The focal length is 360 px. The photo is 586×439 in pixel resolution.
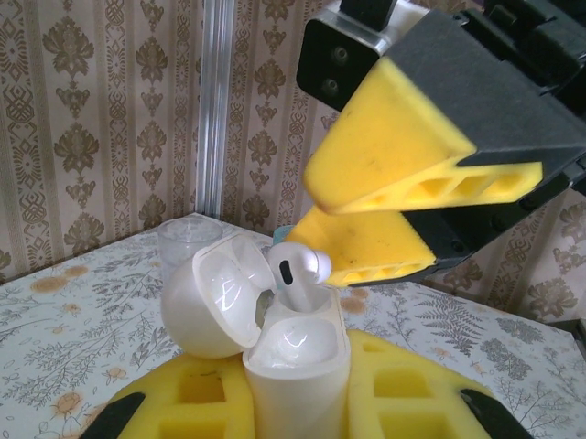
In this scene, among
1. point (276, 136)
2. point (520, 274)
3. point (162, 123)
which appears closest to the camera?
point (520, 274)

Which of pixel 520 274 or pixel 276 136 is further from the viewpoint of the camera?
pixel 276 136

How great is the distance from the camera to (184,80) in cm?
66.8

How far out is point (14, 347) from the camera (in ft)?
1.18

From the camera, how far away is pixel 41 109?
0.46 meters

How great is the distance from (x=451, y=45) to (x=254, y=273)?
0.264ft

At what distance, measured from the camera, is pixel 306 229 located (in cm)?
14.1

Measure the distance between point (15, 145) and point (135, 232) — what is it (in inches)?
10.02

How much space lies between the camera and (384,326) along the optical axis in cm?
48.2

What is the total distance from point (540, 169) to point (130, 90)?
2.010ft

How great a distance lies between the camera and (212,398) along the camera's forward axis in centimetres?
6.7

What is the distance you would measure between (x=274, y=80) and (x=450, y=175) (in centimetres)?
65.4

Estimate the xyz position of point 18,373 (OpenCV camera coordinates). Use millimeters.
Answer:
(-260, 144, 332)

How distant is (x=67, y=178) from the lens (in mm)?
511

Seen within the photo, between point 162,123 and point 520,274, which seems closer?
point 520,274

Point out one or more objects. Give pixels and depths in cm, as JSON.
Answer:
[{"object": "charging case", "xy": [295, 366], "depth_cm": 6.3}]

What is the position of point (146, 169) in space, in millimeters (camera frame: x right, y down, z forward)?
(-270, -91, 644)

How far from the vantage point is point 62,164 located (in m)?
0.50
